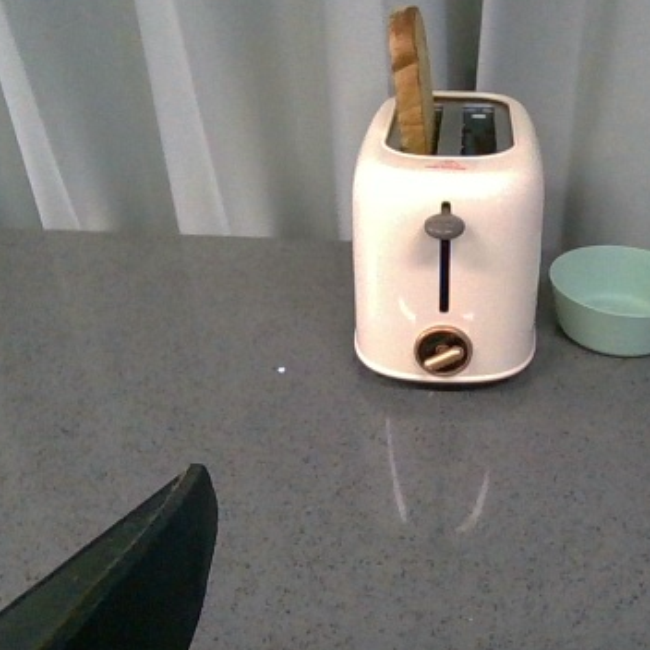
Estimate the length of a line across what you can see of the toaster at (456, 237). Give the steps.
Real span ~ 12.2 cm
Edges: (353, 237), (540, 237)
Span in the image = 540 - 353 = 187 px
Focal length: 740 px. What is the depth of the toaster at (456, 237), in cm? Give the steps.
Distance = focal length * real span / span in the image = 740 * 12.2 / 187 = 48.3 cm
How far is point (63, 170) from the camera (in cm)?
73.3
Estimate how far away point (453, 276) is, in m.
0.474
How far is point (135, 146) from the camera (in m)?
0.747
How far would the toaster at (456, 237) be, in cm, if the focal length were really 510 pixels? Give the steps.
Distance = focal length * real span / span in the image = 510 * 12.2 / 187 = 33.3 cm
